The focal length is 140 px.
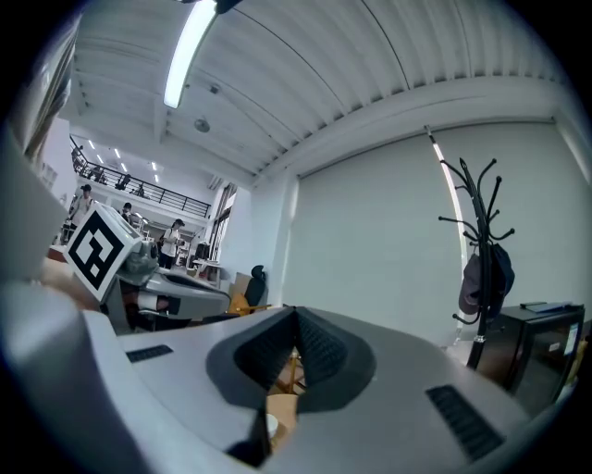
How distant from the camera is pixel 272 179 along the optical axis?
2397 millimetres

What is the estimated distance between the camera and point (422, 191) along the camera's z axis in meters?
0.926

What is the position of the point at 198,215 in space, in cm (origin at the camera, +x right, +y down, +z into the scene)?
(-552.1, -121.9, 673.9)

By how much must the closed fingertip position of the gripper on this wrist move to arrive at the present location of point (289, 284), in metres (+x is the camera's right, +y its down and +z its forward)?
(-0.108, 0.552, 1.619)

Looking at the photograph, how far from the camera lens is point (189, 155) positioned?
189.9cm

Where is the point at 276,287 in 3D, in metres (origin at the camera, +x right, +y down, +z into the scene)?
(-0.280, 0.640, 1.709)

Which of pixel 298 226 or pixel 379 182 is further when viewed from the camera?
pixel 298 226

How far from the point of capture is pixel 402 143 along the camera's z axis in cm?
110.4

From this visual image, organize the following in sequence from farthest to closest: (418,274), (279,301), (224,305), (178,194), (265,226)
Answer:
(178,194)
(265,226)
(279,301)
(418,274)
(224,305)

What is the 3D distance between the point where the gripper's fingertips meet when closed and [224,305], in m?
0.113

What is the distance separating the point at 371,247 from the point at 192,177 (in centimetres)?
877.6

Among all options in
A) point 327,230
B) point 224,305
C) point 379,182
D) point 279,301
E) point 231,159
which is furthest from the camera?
point 231,159

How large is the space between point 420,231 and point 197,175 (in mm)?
9117

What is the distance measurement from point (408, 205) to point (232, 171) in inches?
114.05

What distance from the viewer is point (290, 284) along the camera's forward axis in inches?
67.14

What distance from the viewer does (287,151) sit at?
206.6cm

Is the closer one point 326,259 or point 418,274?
point 418,274

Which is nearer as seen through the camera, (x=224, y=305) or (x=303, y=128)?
(x=224, y=305)

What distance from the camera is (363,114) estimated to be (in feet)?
3.789

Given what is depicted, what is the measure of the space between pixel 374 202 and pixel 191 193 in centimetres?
844.6

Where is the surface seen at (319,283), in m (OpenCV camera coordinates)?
(0.227, 0.492, 1.427)

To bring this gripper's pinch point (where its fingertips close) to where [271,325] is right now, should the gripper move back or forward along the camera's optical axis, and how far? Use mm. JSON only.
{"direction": "back", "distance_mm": 25}

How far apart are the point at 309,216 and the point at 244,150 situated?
1.660 meters

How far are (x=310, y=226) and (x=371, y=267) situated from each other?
0.882 meters

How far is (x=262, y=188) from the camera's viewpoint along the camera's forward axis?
8.507 ft

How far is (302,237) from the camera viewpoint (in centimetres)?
178.8

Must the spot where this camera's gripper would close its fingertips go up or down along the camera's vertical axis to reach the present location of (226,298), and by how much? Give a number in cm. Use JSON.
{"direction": "down", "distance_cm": 2.9}
